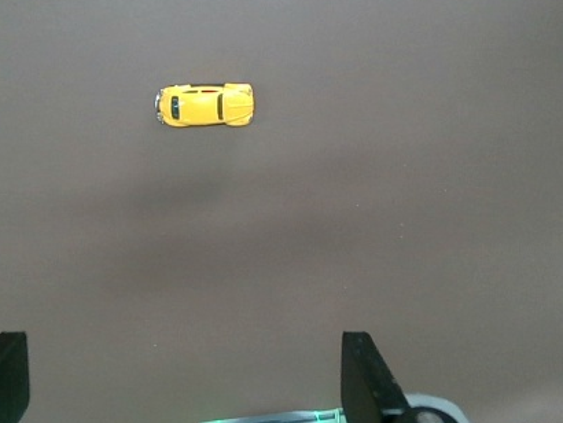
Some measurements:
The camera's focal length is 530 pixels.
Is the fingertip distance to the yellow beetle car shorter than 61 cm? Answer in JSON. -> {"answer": true}
